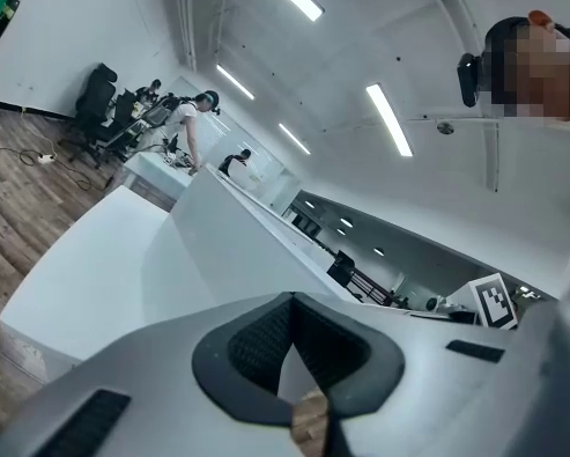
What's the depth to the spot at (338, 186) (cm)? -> The camera is 471.5 cm from the spot at (338, 186).
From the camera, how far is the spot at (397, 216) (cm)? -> Approximately 316.3 cm.
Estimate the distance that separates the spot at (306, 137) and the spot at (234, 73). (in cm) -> That's roughly 299.2 cm.
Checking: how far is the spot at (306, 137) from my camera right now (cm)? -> It's 507.0 cm away.
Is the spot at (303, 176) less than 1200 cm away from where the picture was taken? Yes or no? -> yes
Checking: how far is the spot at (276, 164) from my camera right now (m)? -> That's 5.649 m.
